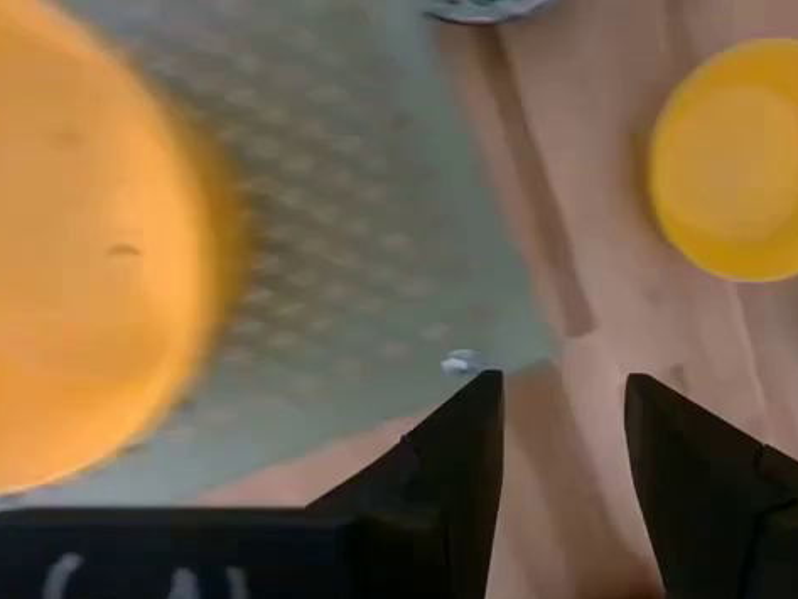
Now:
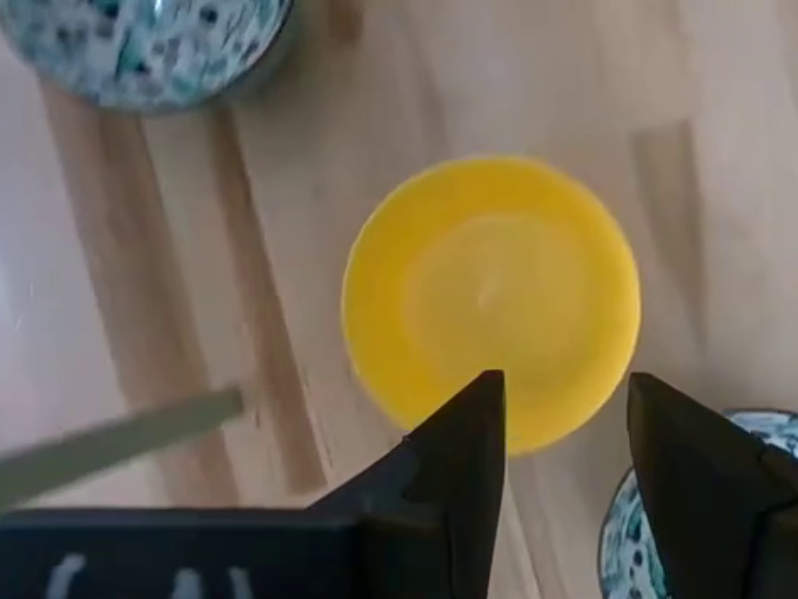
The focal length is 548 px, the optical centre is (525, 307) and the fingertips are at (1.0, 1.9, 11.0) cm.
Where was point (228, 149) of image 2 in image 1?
[495, 51]
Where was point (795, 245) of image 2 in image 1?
out of view
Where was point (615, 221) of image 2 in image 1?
out of view
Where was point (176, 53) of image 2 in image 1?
out of view
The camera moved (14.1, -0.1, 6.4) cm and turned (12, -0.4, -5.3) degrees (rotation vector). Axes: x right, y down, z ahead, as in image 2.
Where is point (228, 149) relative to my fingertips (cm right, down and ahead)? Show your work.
Match in image 1: (495, 51)
Lens distortion: small
Corrected for the turn = (495, 51) rotated by (-12, 0.4, 5.3) degrees = (518, 179)
Disparity in x = 518 - 228 = 290 px
Pixels from centre = 518 - 525 = -7 px
Depth = (focal length × move right - pixels from centre × move ahead) / disparity = (548 × 14.1 - (-7) × 6.4) / 290 = (7726.8 - (-44.8)) / 290 = 7771.6 / 290 = 26.8 cm
Right of the camera ≈ -14.7 cm
Down from the camera ≈ -7.8 cm
From the fingertips = (right, down, depth) - fingertips = (-14.7, -7.8, 26.8) - (1.0, 1.9, 11.0) = (-15.7, -9.7, 15.8) cm
Is that point where the fingertips would close? no
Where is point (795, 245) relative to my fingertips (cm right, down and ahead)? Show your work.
Match in image 1: out of view, so can't triangulate
Depth by eye ≈ 26.6 cm
Right of the camera = (x - centre x) × depth / focal length = (795 - 525) × 26.6 / 548 = 13.1 cm
Down from the camera = (y - centre y) × depth / focal length = (245 - 307) × 26.6 / 548 = -3.0 cm
From the fingertips = (right, down, depth) - fingertips = (13.1, -3.0, 26.6) - (1.0, 1.9, 11.0) = (12.1, -4.9, 15.6) cm
Is that point where the fingertips would close? no
